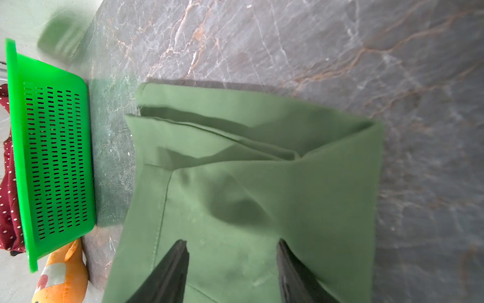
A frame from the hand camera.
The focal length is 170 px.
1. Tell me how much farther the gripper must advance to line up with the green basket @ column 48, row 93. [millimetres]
approx. 224 millimetres
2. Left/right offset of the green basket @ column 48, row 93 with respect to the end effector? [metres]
left: 0.307 metres
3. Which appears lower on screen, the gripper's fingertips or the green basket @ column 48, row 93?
the gripper's fingertips
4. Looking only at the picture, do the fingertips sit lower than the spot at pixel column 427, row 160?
yes
